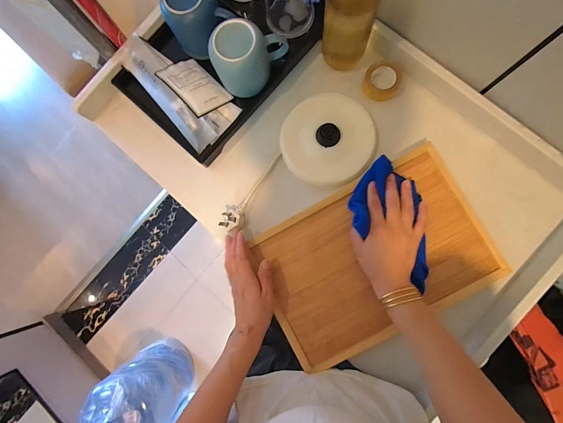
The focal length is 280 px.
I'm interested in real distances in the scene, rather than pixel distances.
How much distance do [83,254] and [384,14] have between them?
162.8 centimetres

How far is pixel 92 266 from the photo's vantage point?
4.729ft

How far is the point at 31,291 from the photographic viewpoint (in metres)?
1.43

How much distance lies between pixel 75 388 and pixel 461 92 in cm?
182.2

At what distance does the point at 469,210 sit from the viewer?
1.311 feet

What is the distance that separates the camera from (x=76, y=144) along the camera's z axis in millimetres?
1433

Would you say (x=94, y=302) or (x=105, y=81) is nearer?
(x=105, y=81)

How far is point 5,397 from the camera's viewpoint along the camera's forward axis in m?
1.32

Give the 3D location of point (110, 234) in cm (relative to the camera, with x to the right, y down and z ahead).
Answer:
(-89.1, 12.0, 143.7)

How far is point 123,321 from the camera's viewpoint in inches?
51.66

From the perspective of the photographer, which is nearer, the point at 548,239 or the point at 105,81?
the point at 548,239

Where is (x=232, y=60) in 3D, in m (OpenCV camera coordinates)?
(-0.068, -0.209, 0.383)

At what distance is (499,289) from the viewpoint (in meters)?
0.41

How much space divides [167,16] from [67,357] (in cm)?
158.3

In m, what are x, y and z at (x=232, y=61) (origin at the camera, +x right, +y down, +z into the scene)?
(-0.068, -0.209, 0.384)

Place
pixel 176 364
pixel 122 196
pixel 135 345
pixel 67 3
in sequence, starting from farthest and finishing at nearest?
pixel 122 196 > pixel 135 345 > pixel 176 364 > pixel 67 3

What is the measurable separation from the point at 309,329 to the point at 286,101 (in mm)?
371

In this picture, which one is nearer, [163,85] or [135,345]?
[163,85]

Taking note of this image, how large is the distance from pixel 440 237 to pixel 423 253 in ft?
0.13

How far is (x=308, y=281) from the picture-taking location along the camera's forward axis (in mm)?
419

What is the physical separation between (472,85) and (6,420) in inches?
84.74

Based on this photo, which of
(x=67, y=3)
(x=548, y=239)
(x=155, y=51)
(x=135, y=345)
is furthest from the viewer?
(x=135, y=345)

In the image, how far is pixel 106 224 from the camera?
1.44 meters
